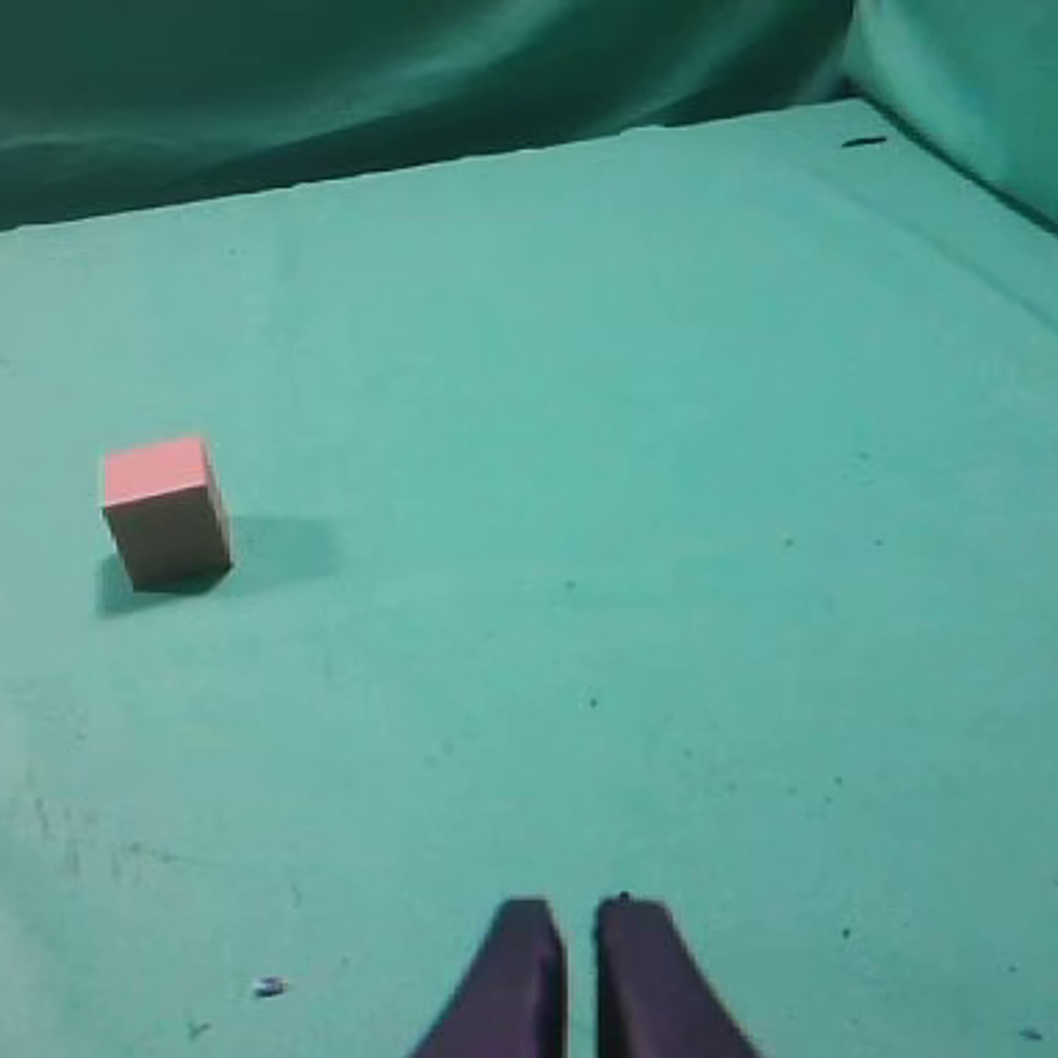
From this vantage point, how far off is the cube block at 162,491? 39.1 centimetres
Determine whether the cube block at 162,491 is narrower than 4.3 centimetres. yes
